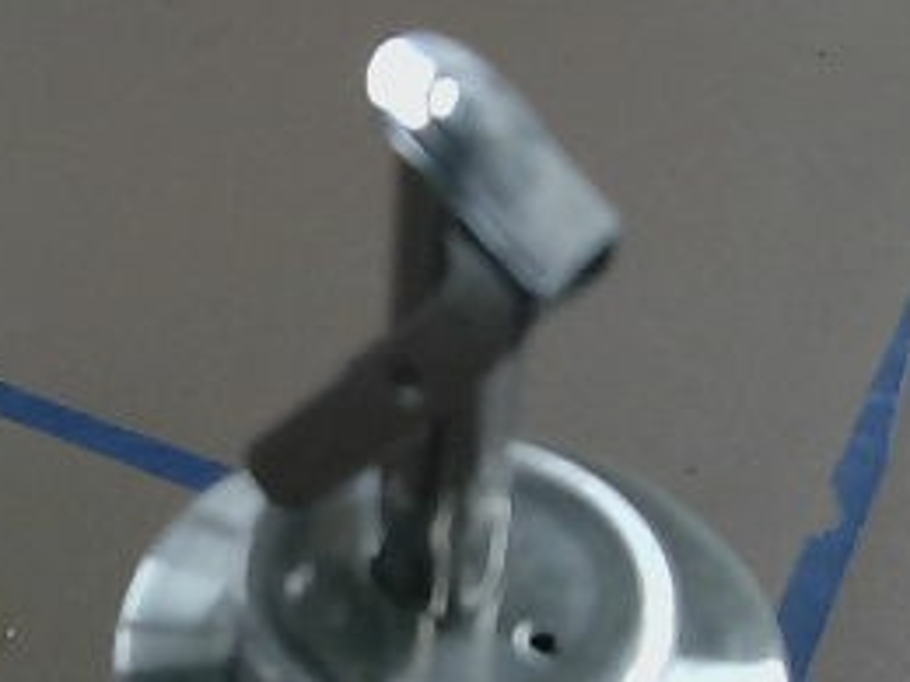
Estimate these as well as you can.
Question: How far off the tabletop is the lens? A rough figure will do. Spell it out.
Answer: two hundred sixty-three millimetres

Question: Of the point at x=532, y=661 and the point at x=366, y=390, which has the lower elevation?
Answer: the point at x=532, y=661

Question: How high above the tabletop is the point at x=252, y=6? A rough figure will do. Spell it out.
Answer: zero millimetres

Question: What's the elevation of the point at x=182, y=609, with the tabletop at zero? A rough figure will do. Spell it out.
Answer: one hundred fifty-eight millimetres

